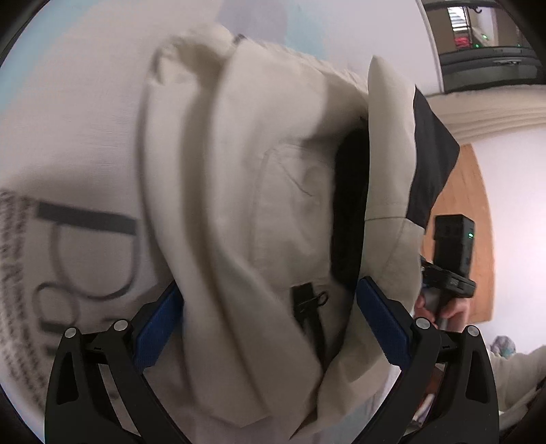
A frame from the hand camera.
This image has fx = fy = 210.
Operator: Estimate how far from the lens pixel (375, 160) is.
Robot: approx. 11.1 cm
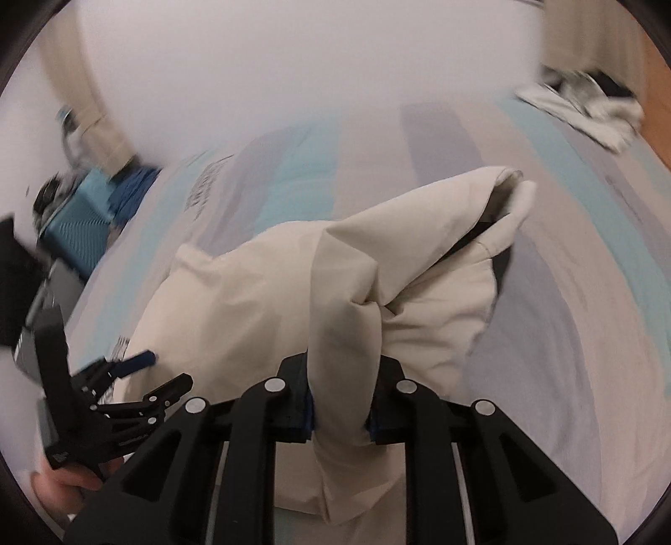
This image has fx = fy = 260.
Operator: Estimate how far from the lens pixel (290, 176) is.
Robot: approx. 50.9 cm
